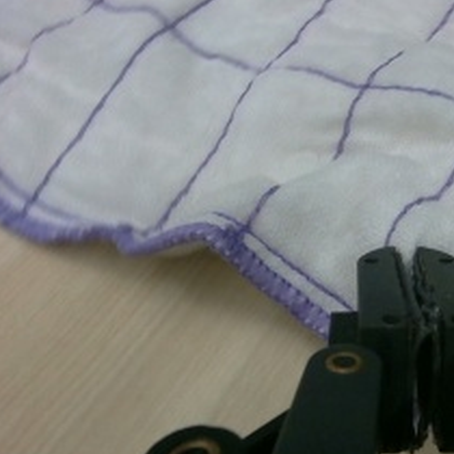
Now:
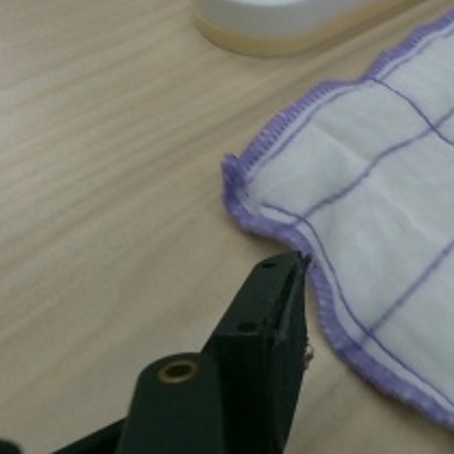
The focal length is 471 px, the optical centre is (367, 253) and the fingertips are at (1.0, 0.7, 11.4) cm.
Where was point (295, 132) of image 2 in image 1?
out of view
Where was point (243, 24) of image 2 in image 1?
out of view
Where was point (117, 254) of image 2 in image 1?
out of view
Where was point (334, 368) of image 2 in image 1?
out of view
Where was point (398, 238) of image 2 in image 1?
[52, 109]
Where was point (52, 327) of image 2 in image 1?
out of view
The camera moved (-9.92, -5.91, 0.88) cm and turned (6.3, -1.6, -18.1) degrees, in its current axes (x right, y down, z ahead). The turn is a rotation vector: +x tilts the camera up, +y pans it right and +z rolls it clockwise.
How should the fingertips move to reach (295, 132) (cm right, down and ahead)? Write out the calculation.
In image 1: out of view, so can't triangulate
Depth by eye ~ 18.5 cm
Right of the camera = (x - centre x) * depth / focal length = (295 - 367) * 18.5 / 471 = -2.8 cm
Down from the camera = (y - centre y) * depth / focal length = (132 - 253) * 18.5 / 471 = -4.8 cm
Offset = (right, down, depth) - fingertips = (-2.8, -4.8, 18.5) - (1.0, 0.7, 11.4) = (-3.8, -5.5, 7.1) cm
If I closed now, would that point be between the fingertips? no
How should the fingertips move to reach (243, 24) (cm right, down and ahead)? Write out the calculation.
In image 1: out of view, so can't triangulate
Depth by eye ~ 19.3 cm
Right of the camera = (x - centre x) * depth / focal length = (243 - 367) * 19.3 / 471 = -5.1 cm
Down from the camera = (y - centre y) * depth / focal length = (24 - 253) * 19.3 / 471 = -9.4 cm
Offset = (right, down, depth) - fingertips = (-5.1, -9.4, 19.3) - (1.0, 0.7, 11.4) = (-6.1, -10.1, 7.9) cm
If I closed now, would that point be between the fingertips? no
